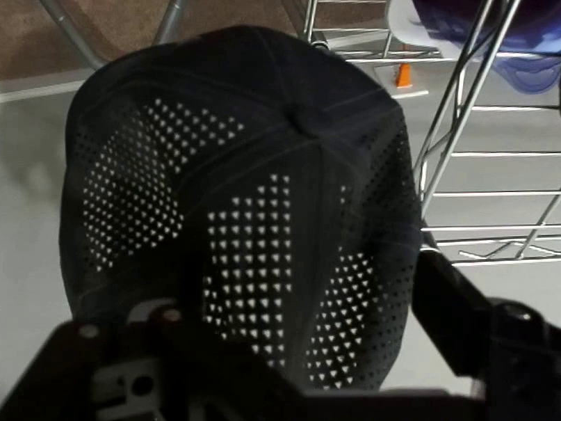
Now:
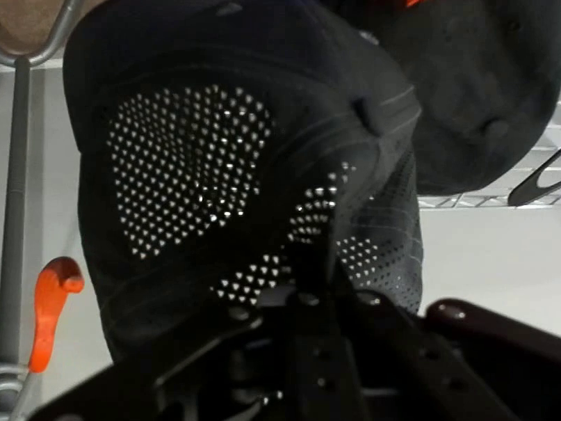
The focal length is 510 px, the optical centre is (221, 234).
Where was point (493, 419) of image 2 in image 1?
on the gripper
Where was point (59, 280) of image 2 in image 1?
out of view
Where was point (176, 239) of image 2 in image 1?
moved
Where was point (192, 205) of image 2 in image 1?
moved
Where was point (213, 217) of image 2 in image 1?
moved
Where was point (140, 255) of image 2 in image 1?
moved
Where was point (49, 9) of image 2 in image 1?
[151, 13]
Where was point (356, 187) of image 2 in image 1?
moved
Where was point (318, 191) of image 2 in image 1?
moved
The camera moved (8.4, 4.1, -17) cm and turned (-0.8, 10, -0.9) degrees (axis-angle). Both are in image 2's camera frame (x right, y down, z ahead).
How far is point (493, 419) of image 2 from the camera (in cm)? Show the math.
In image 1: it moves with the camera, so can't triangulate
Depth ≈ 7.8 cm
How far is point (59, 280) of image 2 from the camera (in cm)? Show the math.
In image 1: out of view, so can't triangulate
Depth ≈ 35.1 cm
